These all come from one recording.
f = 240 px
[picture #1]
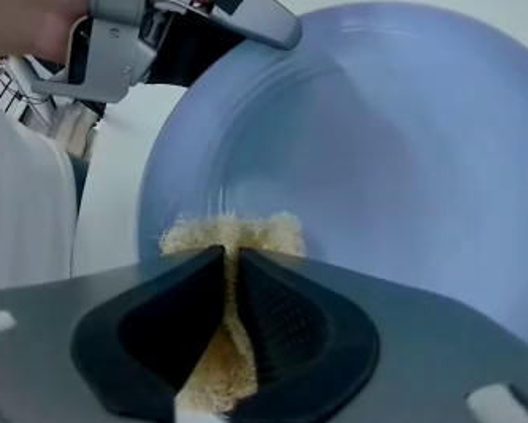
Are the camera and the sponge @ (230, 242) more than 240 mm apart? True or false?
False.
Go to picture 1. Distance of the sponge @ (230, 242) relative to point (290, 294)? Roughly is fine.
Around 49 mm.
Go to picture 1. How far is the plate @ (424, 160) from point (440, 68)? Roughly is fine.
Around 69 mm.
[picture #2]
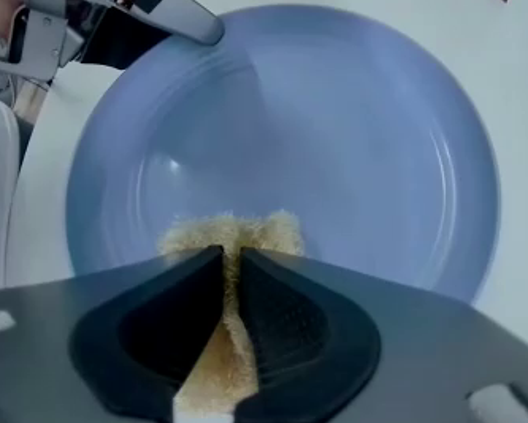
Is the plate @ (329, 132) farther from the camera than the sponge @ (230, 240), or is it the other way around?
The plate.
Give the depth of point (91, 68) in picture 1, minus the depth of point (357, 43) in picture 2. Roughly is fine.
-44 mm.
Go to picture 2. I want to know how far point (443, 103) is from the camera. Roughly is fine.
Around 125 mm.
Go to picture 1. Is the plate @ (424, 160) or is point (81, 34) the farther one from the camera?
The plate @ (424, 160).
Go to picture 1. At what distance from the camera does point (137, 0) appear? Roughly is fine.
Around 72 mm.
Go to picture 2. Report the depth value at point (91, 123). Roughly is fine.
Around 152 mm.
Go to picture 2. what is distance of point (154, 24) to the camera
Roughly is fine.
Around 115 mm.
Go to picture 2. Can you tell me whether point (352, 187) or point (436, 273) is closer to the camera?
Point (436, 273).
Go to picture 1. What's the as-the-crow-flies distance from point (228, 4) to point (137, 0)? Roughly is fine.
Around 54 mm.
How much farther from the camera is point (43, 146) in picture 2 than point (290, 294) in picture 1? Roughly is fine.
108 mm.
